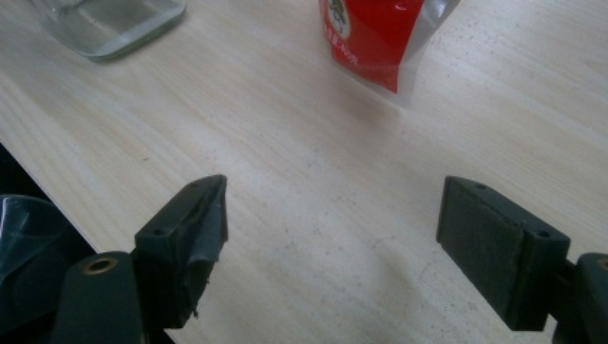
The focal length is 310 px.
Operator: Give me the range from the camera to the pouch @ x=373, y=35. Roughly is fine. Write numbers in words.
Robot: thirteen centimetres
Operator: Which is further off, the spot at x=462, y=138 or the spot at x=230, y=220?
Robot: the spot at x=462, y=138
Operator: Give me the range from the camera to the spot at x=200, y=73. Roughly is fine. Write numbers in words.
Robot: eighteen centimetres
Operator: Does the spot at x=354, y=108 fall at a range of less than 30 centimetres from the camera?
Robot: yes
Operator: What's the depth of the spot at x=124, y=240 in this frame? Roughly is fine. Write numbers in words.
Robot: thirteen centimetres
